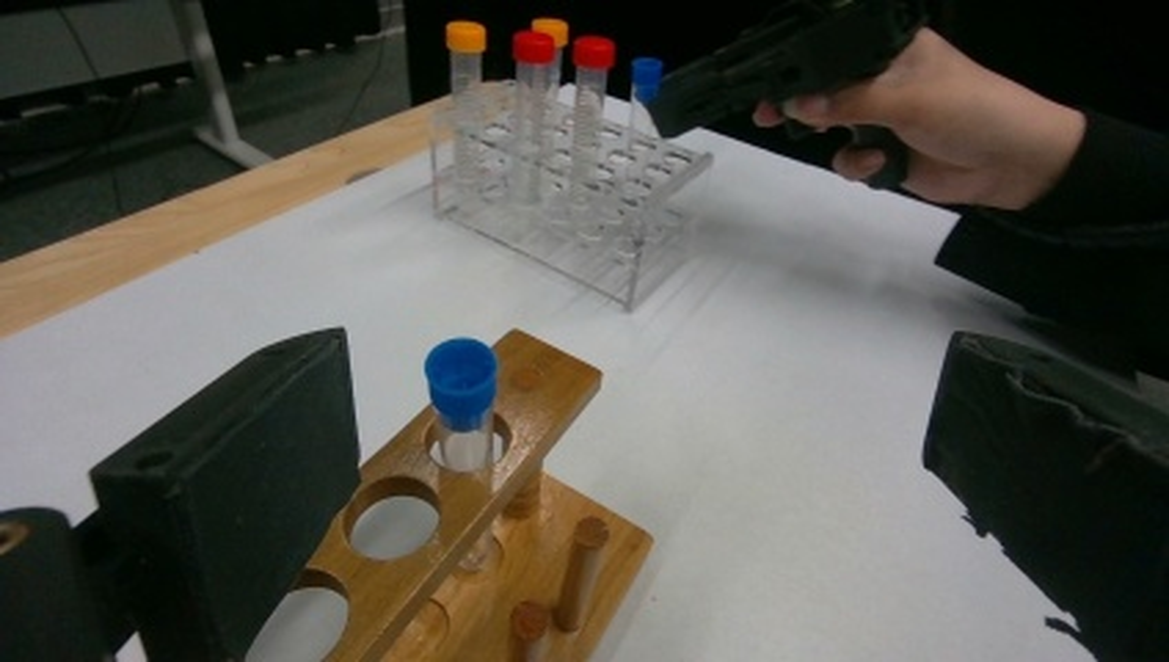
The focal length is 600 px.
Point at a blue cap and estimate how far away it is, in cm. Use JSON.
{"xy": [461, 365], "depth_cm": 14.0}
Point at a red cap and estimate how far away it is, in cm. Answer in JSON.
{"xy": [594, 48], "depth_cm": 31.1}
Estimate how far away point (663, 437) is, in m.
0.283
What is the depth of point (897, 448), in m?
0.294
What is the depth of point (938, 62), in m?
0.297
